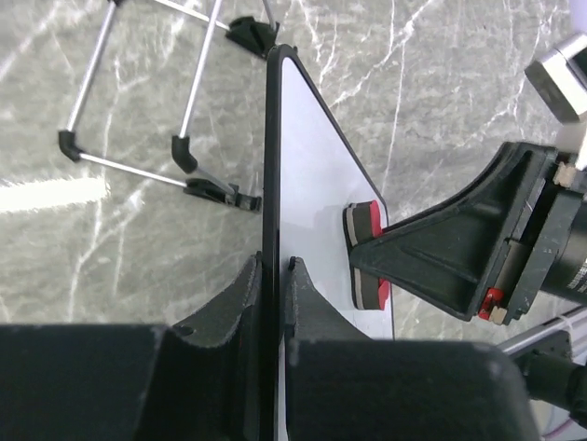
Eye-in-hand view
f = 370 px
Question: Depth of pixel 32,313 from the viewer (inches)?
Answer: Pixel 32,313 sits about 11.0 inches away.

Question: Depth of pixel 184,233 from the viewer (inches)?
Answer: Pixel 184,233 sits about 13.0 inches away.

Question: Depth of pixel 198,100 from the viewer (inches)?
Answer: Pixel 198,100 sits about 13.3 inches away.

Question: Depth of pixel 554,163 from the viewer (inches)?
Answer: Pixel 554,163 sits about 6.8 inches away.

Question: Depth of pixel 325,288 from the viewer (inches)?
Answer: Pixel 325,288 sits about 7.8 inches away.

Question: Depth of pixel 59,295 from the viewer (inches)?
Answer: Pixel 59,295 sits about 11.3 inches away.

